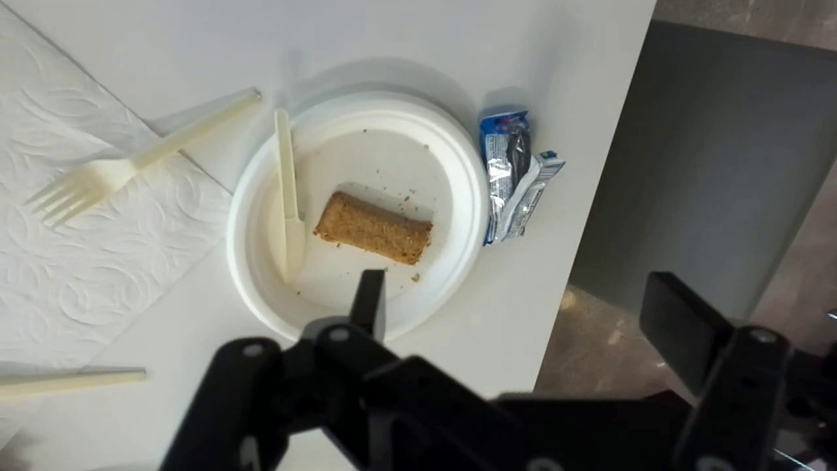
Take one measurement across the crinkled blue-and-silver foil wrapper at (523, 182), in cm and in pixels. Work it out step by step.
True size ≈ 10.9 cm
Edges: (520, 110), (525, 230)
Size in pixels = √((525 - 520)² + (230 - 110)²) = 120 px
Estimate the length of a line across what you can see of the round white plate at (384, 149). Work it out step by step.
True size ≈ 21.3 cm
Edges: (230, 217), (487, 214)
Size in pixels = √((487 - 230)² + (217 - 214)²) = 257 px
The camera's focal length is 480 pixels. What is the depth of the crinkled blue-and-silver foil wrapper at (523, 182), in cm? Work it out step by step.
Distance from the camera = focal length × true size / size in pixels = 480 × 10.9 / 120 = 43.6 cm
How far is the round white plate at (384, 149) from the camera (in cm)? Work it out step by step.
Distance from the camera = focal length × true size / size in pixels = 480 × 21.3 / 257 = 39.8 cm
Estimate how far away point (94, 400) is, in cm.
36.5
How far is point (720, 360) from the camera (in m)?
0.098
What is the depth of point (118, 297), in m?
0.340
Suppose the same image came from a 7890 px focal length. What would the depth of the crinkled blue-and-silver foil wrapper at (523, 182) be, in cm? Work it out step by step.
Distance from the camera = focal length × true size / size in pixels = 7890 × 10.9 / 120 = 716.7 cm
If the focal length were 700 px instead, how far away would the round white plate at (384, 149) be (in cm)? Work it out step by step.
Distance from the camera = focal length × true size / size in pixels = 700 × 21.3 / 257 = 58.0 cm
